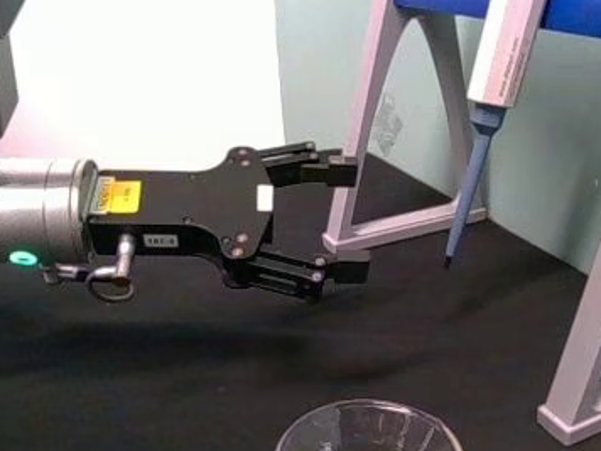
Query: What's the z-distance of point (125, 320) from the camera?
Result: About 501mm.
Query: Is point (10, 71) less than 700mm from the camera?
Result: Yes.
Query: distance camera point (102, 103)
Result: About 1011mm.
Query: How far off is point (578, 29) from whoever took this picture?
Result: About 360mm.
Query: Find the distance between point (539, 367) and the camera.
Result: About 416mm.
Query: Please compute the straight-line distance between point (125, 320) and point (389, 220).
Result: About 253mm.
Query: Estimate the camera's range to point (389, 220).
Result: About 615mm.
